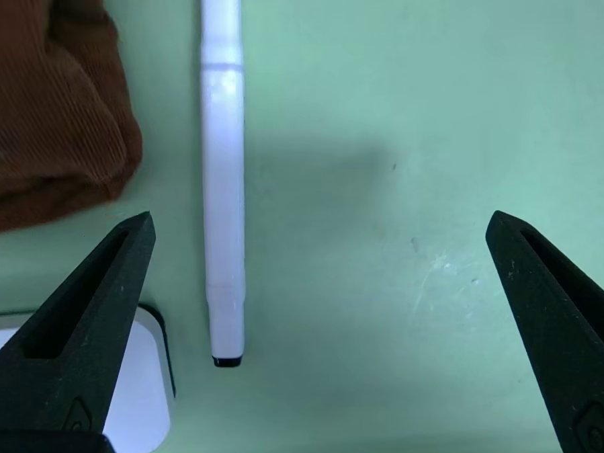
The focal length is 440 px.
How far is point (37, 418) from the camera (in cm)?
6.2
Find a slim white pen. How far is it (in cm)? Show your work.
Pixel: (216, 155)
Edge pixels: (203, 183), (243, 183)
Size in pixels = 243 - 203 = 40 px
Physical size ≈ 1.5 cm
Depth = focal length · physical size / size in pixels = 440 · 1.5 / 40 = 16.5 cm
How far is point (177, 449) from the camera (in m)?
0.201
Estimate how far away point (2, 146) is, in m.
0.114
